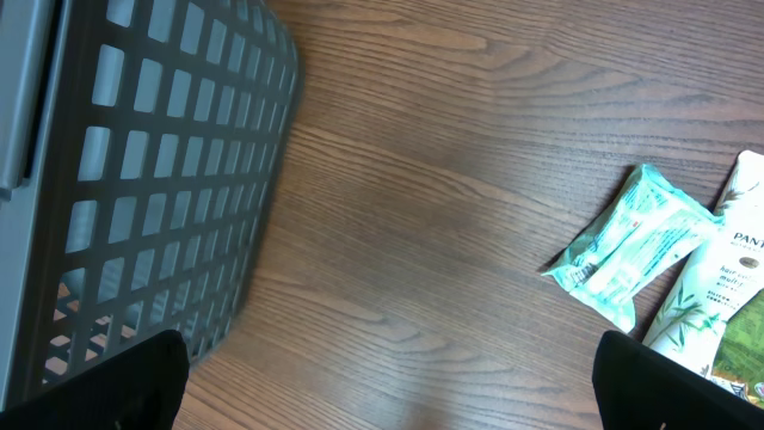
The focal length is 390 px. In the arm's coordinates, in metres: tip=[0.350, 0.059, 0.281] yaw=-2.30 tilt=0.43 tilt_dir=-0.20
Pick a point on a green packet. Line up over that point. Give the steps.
Green packet: at (738, 362)
Going straight down, the gripper lands at: (449, 227)
Gap right in the picture ≈ 0.231 m
Gap up in the picture ≈ -0.095 m
Picture right, in the arm's axes = (cos(yaw), sin(yaw)) = (cos(-2.30), sin(-2.30)) = (-0.666, -0.746)
Picture up, in the arm's axes = (-sin(yaw), cos(yaw)) = (0.746, -0.666)
Move = gap right × picture right + gap up × picture up = 0.231 × (-0.666, -0.746) + (-0.095) × (0.746, -0.666) = (-0.225, -0.109) m
Target = tip + move = (0.350, 0.059) + (-0.225, -0.109) = (0.125, -0.050) m
Distance to move = √((-0.225)² + (-0.109)²) = 0.250 m
Lined up before the move (within 0.02 m)? 0.250 ≥ 0.02, so no
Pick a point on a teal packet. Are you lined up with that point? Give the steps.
Teal packet: at (657, 225)
Going straight down, the gripper lands at: (449, 227)
Gap right in the picture ≈ 0.165 m
Gap up in the picture ≈ 0.012 m
Picture right, in the arm's axes = (cos(yaw), sin(yaw)) = (cos(-2.30), sin(-2.30)) = (-0.666, -0.746)
Picture up, in the arm's axes = (-sin(yaw), cos(yaw)) = (0.746, -0.666)
Move = gap right × picture right + gap up × picture up = 0.165 × (-0.666, -0.746) + 0.012 × (0.746, -0.666) = (-0.101, -0.131) m
Target = tip + move = (0.350, 0.059) + (-0.101, -0.131) = (0.249, -0.072) m
Distance to move = √((-0.101)² + (-0.131)²) = 0.165 m
Lined up (within 0.02 m)? 0.165 ≥ 0.02, so no
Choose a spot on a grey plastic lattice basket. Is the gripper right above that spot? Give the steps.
Grey plastic lattice basket: at (158, 90)
Going straight down, the gripper lands at: (449, 227)
Gap right in the picture ≈ -0.139 m
Gap up in the picture ≈ 0.088 m
Picture right, in the arm's axes = (cos(yaw), sin(yaw)) = (cos(-2.30), sin(-2.30)) = (-0.666, -0.746)
Picture up, in the arm's axes = (-sin(yaw), cos(yaw)) = (0.746, -0.666)
Move = gap right × picture right + gap up × picture up = -0.139 × (-0.666, -0.746) + 0.088 × (0.746, -0.666) = (0.158, 0.045) m
Target = tip + move = (0.350, 0.059) + (0.158, 0.045) = (0.508, 0.104) m
Distance to move = √(0.158² + 0.045²) = 0.164 m
Lined up (within 0.02 m)? 0.164 ≥ 0.02, so no
